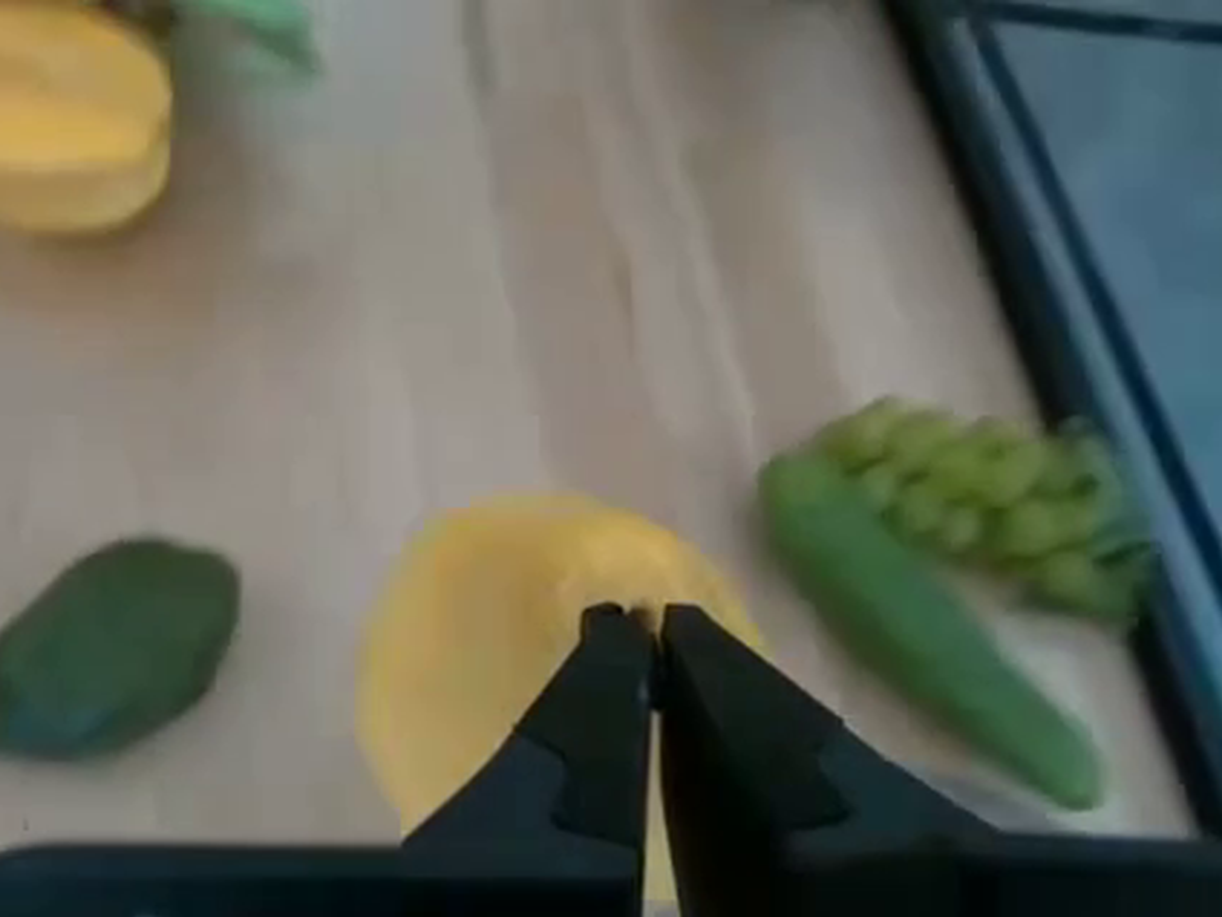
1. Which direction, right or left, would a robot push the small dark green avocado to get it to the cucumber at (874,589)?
right
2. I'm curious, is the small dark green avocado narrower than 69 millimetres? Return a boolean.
true
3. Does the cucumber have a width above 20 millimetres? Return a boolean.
true
